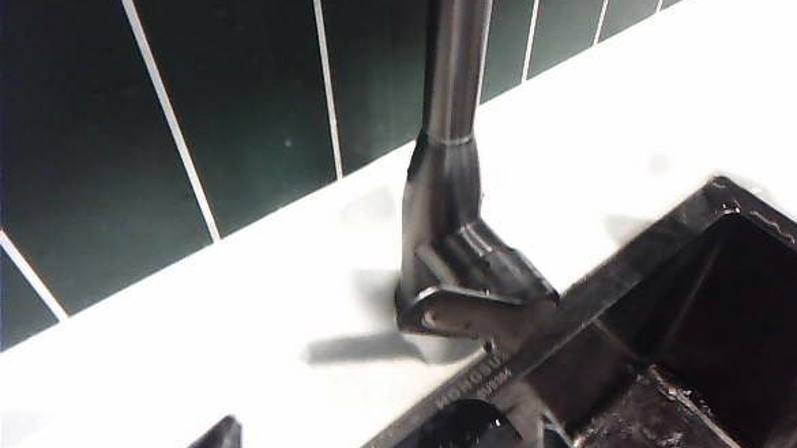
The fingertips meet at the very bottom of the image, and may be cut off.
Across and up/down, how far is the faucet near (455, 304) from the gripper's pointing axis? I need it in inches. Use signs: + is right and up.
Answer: [0.4, -2.9]
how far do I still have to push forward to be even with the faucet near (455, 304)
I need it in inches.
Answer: 4.7
